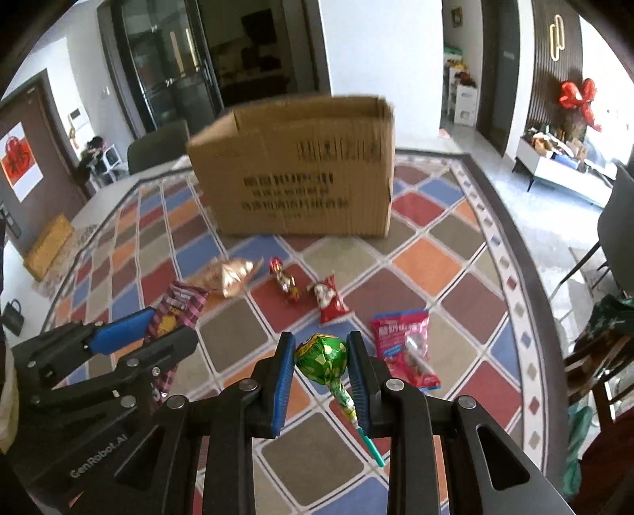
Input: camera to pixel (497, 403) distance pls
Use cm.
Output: roughly 15.9 cm
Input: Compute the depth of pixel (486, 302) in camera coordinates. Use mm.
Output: roughly 225 mm
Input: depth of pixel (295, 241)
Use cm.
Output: roughly 31.6 cm
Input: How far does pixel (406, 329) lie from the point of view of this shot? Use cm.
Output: roughly 20.6 cm
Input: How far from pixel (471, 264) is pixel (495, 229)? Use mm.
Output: roughly 94 mm
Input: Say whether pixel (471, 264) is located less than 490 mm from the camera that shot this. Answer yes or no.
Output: yes
